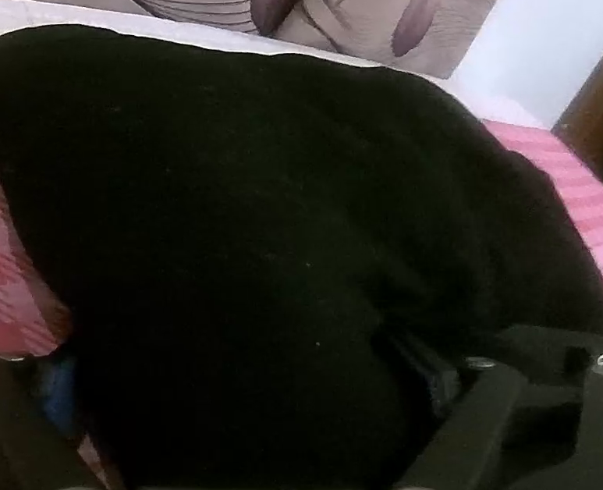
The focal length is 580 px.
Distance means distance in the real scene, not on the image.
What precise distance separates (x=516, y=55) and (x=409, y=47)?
0.683 ft

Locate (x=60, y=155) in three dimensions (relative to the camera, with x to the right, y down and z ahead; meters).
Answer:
(-0.063, -0.023, 0.143)

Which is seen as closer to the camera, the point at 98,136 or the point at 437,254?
the point at 98,136

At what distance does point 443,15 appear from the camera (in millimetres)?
505

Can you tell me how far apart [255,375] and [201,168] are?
0.053 meters

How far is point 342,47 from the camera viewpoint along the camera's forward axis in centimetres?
43.5

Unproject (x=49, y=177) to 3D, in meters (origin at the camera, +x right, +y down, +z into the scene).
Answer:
(-0.065, -0.017, 0.141)

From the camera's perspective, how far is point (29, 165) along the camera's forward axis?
0.145 meters

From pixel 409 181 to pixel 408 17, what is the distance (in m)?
0.357

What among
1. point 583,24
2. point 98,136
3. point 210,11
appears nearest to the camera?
point 98,136

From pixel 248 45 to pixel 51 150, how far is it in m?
0.246

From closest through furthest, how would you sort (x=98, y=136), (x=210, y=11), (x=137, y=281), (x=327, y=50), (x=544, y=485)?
(x=544, y=485), (x=137, y=281), (x=98, y=136), (x=210, y=11), (x=327, y=50)

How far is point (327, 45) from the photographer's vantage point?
1.389 feet

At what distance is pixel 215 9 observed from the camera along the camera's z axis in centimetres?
37.1

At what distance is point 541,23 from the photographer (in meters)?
0.623

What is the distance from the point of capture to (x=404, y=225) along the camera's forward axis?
0.554ft

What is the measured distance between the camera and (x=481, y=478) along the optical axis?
67 millimetres

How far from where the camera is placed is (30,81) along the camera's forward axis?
0.516 ft

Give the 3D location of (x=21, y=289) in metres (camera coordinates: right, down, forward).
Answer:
(-0.083, 0.014, 0.159)

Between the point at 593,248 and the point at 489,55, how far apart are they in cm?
28.8

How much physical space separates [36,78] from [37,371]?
97 mm

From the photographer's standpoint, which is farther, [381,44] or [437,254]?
[381,44]

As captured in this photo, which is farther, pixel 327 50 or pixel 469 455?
pixel 327 50
